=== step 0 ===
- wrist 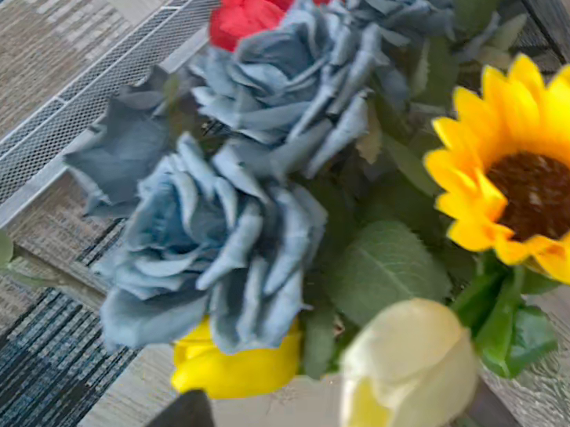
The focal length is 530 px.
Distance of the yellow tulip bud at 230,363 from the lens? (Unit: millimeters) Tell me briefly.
Maybe 220mm.
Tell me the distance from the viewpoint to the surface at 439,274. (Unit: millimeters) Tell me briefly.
That's 195mm.
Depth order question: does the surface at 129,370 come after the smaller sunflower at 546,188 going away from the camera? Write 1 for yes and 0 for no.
1
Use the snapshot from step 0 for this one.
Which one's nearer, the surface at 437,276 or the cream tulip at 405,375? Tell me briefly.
The cream tulip at 405,375 is in front.
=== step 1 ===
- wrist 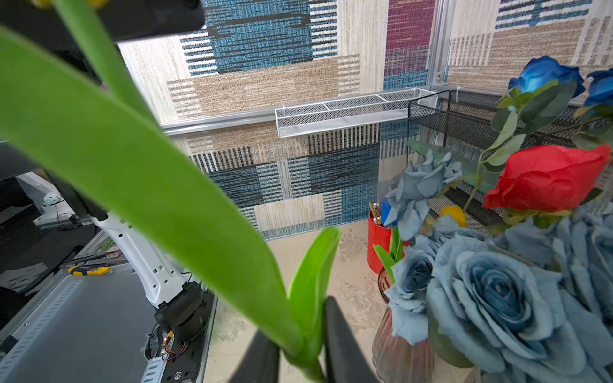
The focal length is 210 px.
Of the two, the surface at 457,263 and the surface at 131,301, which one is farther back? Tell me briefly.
The surface at 131,301 is deeper.
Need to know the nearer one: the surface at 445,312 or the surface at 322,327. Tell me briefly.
The surface at 322,327, by the look of it.
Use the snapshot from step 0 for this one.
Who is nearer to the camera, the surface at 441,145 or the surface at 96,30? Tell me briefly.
The surface at 441,145 is the nearer one.
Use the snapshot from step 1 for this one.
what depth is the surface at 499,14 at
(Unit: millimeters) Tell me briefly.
Close to 463mm.
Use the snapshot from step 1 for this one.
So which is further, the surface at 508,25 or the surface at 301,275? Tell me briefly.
The surface at 508,25 is more distant.
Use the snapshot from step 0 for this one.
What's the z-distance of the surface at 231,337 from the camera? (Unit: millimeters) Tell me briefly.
Around 209mm.
